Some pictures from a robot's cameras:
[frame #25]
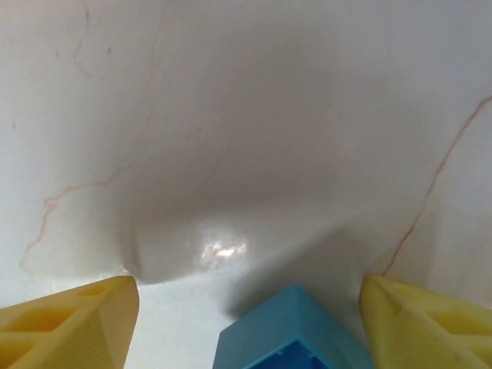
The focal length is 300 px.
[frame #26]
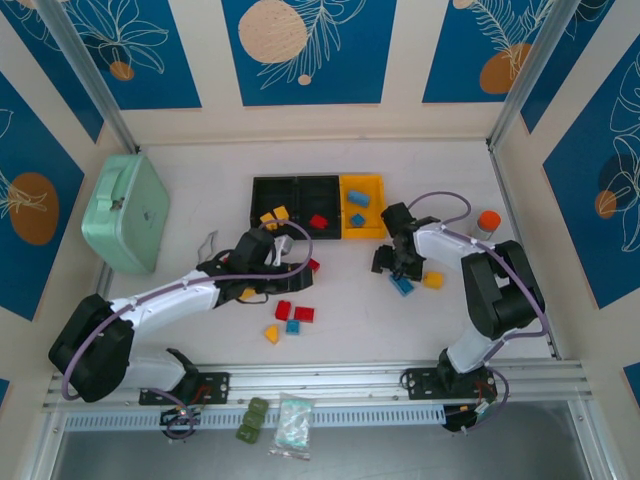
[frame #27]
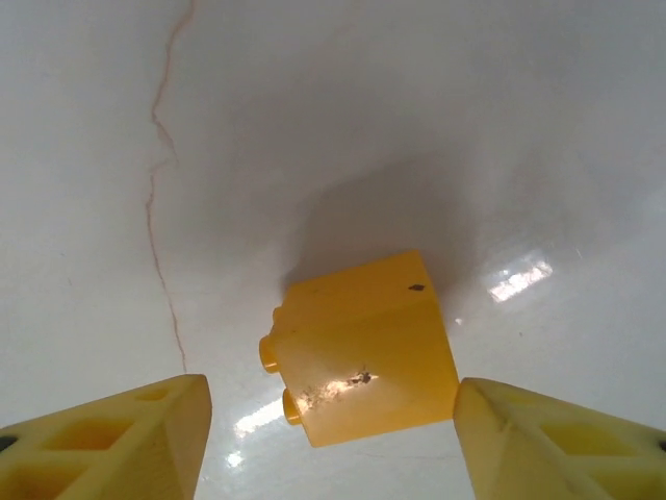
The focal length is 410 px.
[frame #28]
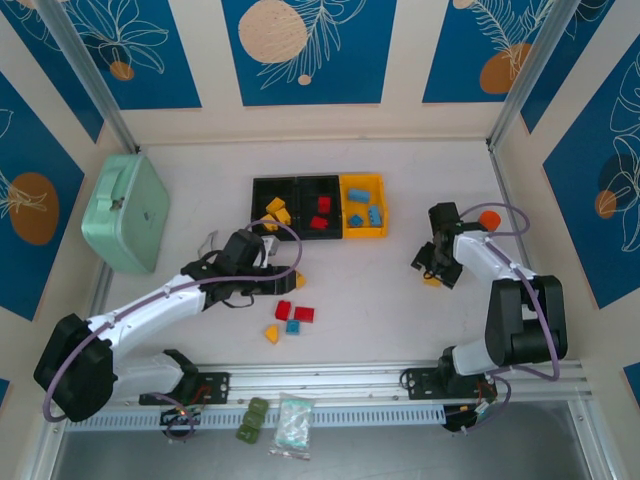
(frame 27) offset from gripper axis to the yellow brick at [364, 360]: right by 0.6 cm and up by 1.0 cm
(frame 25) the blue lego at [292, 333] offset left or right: right by 1.1 cm
